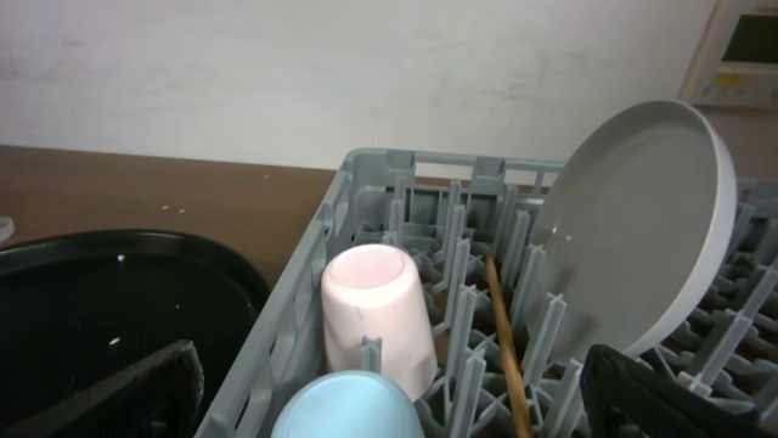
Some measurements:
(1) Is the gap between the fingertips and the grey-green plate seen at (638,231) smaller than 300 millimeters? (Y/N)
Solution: Y
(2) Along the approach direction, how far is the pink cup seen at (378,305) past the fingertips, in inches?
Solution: 4.1 inches
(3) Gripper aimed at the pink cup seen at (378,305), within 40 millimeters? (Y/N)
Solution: N
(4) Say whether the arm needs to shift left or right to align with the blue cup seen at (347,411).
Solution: Left
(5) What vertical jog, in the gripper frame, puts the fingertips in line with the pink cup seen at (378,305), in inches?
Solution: Down: 2.4 inches
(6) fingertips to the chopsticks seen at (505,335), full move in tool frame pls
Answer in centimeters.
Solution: Right: 8.9 centimeters; down: 13.4 centimeters; forward: 16.3 centimeters
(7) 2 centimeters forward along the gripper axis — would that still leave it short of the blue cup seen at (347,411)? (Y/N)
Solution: Y
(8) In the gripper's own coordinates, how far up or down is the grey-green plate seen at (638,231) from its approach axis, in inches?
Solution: Down: 1.7 inches
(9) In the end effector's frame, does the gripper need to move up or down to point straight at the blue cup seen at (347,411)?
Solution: Down
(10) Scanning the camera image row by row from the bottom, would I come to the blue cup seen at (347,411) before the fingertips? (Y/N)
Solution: Y
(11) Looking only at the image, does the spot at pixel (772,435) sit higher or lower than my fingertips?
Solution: Lower
